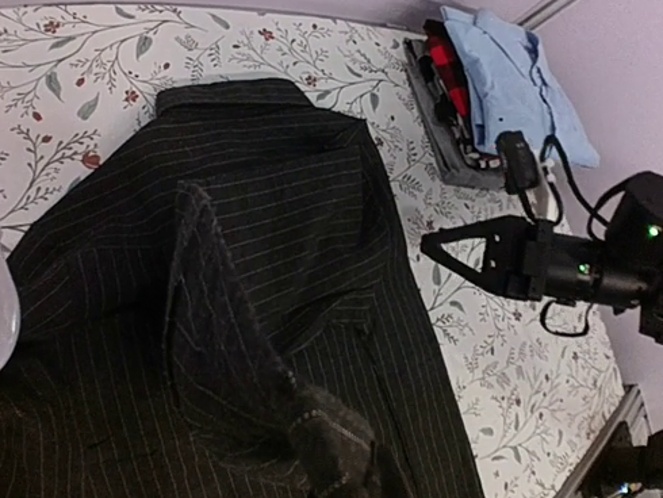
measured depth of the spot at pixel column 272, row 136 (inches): 16.6
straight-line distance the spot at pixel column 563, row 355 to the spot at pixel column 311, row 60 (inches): 21.2
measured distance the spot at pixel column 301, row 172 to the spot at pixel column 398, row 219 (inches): 5.2
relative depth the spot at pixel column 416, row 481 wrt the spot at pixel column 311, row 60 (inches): -4.2
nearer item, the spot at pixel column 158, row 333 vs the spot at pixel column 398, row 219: spot at pixel column 158, row 333
